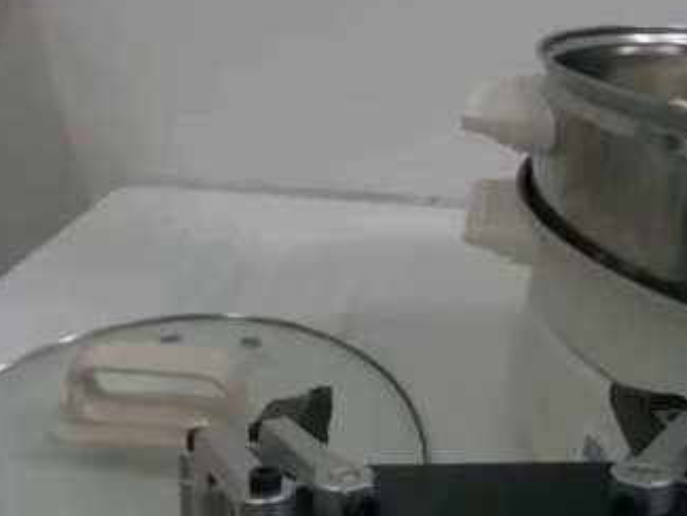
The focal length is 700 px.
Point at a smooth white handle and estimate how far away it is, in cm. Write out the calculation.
Location: (508, 113)
Edge pixels: (461, 115), (552, 115)
Size in the image = 552 − 461 = 91 px
Real size ≈ 4.3 cm
Distance = focal length × real size / size in the image = 700 × 4.3 / 91 = 33.1 cm
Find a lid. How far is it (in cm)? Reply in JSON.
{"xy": [15, 502], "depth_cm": 34.5}
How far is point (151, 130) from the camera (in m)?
0.71
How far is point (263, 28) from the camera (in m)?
0.67
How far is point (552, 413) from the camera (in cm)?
35.7
